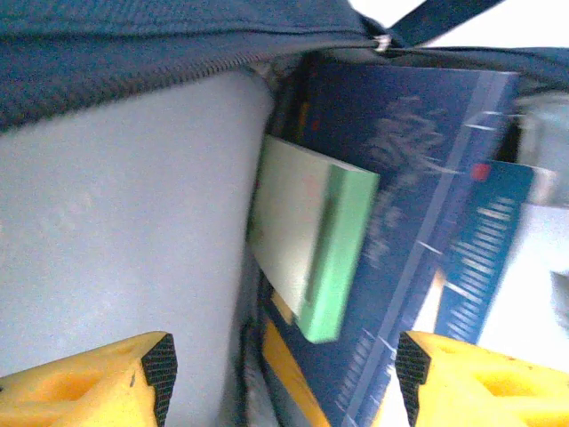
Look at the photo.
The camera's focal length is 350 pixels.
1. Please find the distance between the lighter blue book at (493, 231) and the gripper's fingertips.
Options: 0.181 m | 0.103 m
0.103 m
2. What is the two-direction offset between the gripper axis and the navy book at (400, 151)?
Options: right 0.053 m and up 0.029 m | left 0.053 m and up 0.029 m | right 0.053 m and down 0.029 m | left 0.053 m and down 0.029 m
right 0.053 m and up 0.029 m
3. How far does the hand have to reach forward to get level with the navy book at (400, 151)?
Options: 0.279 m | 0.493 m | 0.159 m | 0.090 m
0.090 m
